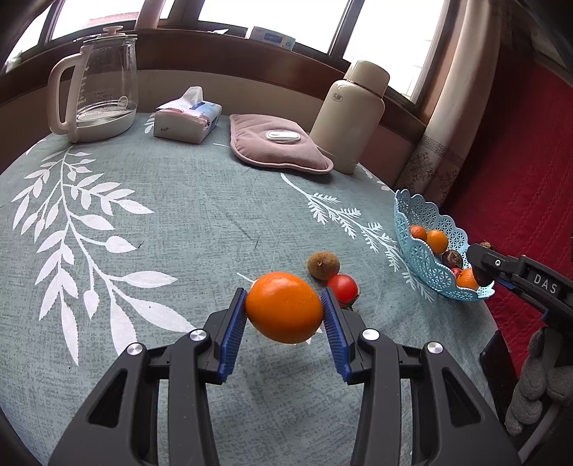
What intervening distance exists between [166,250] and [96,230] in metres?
0.074

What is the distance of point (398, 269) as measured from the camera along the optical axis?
24.8cm

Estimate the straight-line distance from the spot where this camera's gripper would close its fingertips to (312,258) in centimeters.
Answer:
6.7

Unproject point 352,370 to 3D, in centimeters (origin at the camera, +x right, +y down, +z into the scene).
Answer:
(2.4, 4.6, 6.4)

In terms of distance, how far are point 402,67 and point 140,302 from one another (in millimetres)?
1174

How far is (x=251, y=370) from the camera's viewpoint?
0.118 meters

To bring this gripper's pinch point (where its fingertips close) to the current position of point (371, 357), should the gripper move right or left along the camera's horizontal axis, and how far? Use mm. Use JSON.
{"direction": "right", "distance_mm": 33}

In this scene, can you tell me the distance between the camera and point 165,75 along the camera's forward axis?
1.253 ft

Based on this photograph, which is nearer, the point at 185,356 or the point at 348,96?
the point at 185,356

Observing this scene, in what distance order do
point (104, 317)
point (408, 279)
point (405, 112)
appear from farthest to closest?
point (405, 112) > point (408, 279) > point (104, 317)

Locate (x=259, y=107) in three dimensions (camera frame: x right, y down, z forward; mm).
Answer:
(-68, -366, 545)

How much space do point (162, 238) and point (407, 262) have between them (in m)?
0.285

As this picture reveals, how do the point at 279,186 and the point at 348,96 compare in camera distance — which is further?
the point at 348,96

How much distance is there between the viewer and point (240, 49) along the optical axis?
405mm

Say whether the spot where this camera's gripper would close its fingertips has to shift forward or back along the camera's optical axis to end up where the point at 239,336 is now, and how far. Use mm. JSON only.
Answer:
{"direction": "back", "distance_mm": 36}

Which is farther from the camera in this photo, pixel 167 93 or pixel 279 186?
pixel 167 93

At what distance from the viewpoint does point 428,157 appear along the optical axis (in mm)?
779

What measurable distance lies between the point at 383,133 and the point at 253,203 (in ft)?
2.524

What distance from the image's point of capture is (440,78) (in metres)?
0.659

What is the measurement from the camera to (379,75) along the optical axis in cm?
31.6

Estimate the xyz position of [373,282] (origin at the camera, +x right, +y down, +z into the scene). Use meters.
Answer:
(0.094, 0.048, 0.216)

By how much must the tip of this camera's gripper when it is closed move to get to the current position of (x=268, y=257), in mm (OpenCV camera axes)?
(-13, -16, 64)

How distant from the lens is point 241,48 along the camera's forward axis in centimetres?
40.4

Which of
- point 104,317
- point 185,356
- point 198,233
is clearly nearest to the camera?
point 185,356

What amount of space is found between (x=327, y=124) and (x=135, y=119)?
406mm

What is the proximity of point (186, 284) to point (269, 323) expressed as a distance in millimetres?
79

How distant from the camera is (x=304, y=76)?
51.4 centimetres
